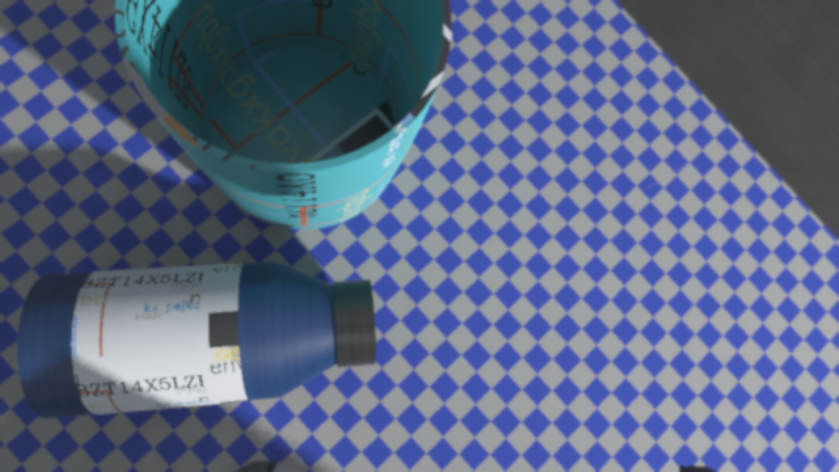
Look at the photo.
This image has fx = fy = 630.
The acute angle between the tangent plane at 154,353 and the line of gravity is 77°.
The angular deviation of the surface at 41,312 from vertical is 66°.
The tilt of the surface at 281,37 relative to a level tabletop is 86°.
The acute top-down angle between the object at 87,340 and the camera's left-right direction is 4°.
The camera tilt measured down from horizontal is 77°.
